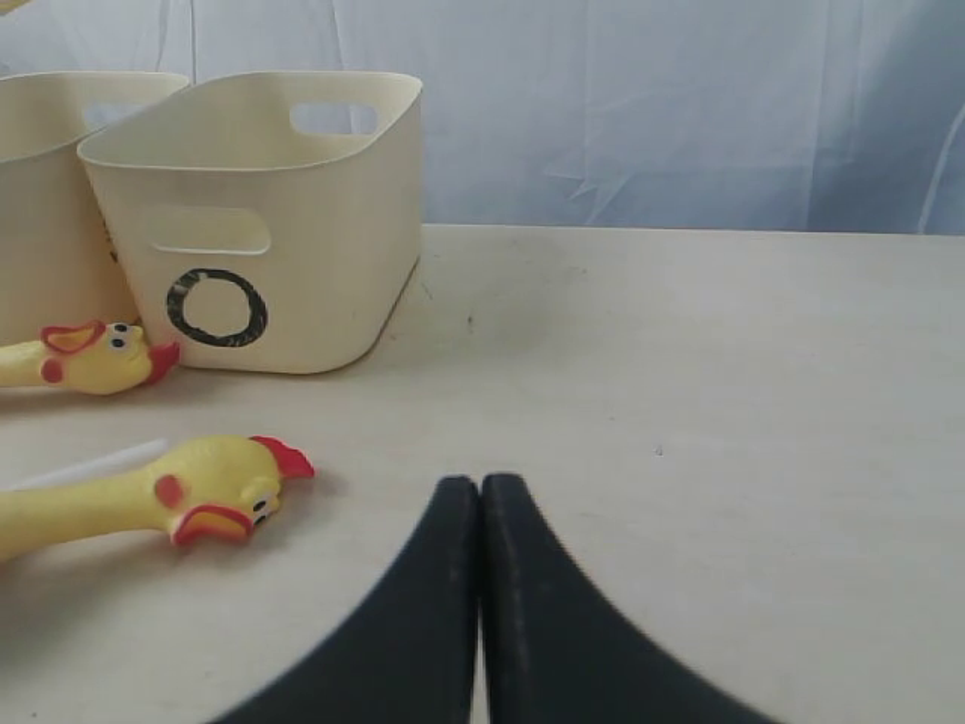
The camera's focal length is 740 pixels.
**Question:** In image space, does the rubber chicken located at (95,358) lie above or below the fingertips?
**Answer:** above

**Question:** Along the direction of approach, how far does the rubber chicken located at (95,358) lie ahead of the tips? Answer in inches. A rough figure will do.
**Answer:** 12 inches

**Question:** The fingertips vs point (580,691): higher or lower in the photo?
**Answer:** higher

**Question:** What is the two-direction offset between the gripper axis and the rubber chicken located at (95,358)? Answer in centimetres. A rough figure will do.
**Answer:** left: 23 centimetres / down: 10 centimetres

